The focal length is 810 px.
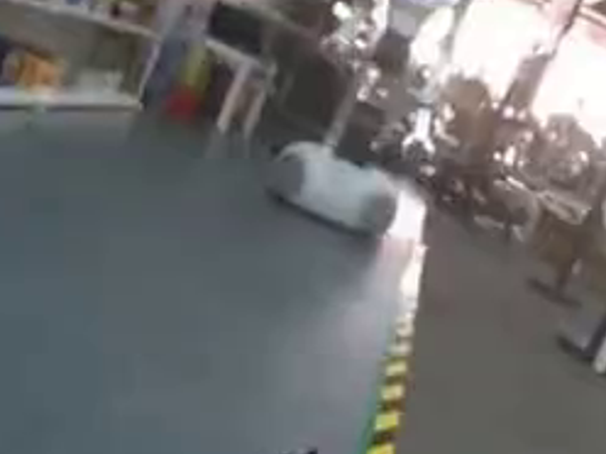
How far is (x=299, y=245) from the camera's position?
3.236m

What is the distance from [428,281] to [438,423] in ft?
5.307

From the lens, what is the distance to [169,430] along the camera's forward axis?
1.420 m

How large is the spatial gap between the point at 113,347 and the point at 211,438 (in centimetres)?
33.5

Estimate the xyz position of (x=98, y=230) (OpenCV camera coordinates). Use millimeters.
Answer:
(-551, 15, 2417)

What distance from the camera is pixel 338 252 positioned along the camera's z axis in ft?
11.079

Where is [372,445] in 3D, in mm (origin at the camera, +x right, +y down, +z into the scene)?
(146, 449, 1648)

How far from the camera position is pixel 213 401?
159.0 cm

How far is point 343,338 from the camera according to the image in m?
2.290

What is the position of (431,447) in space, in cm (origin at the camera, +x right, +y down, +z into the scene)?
(28.4, 48.8, 174.9)

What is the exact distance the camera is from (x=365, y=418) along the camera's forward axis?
1768 mm

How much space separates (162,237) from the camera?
2.599m

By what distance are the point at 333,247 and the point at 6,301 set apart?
6.145 feet

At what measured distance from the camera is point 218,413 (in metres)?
1.546

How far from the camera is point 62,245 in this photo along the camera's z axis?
85.76 inches
